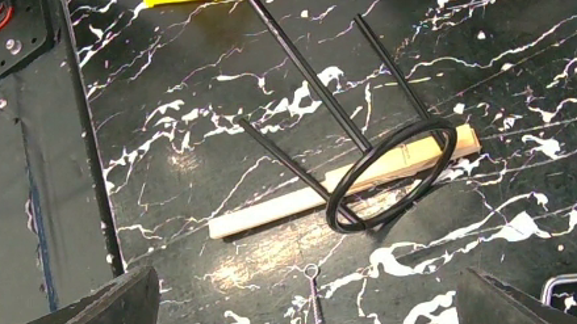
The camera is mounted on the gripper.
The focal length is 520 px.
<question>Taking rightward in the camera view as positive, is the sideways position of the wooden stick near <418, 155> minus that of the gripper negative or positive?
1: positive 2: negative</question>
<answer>1</answer>
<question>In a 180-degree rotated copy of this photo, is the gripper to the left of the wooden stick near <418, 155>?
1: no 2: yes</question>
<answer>1</answer>
